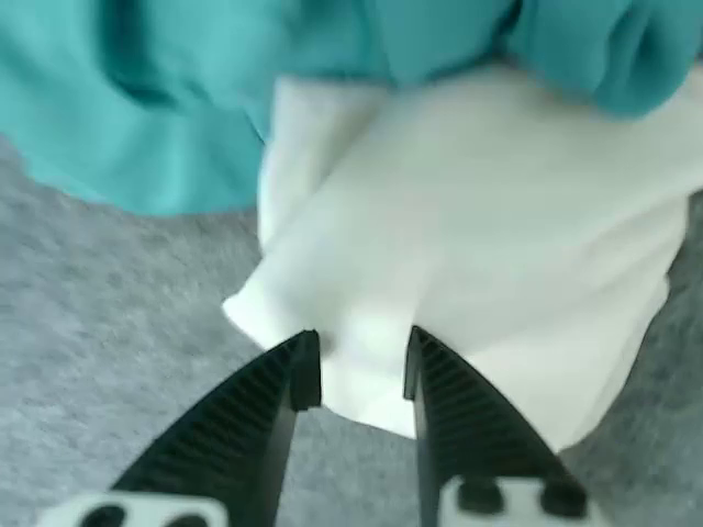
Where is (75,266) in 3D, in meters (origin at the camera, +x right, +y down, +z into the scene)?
(-0.088, 0.002, 0.167)

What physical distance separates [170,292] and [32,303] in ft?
0.157

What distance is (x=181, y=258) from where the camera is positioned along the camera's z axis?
0.557 feet

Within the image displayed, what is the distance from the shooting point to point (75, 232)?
16.1 cm

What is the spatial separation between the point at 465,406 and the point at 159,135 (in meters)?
0.102

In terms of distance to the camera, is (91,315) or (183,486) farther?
(91,315)

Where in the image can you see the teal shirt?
(144,99)

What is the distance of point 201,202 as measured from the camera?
0.152 m

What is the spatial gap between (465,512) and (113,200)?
4.88 inches

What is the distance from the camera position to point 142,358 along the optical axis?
190 millimetres

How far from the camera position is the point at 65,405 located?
206 millimetres

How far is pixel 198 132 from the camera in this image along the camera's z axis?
5.41 inches

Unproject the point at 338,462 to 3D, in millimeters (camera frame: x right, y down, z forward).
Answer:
(-1, 94, 235)

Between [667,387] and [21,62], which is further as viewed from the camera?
[667,387]

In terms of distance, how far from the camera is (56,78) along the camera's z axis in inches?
4.84

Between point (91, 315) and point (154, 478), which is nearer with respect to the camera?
point (154, 478)

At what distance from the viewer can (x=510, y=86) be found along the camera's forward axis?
124 mm
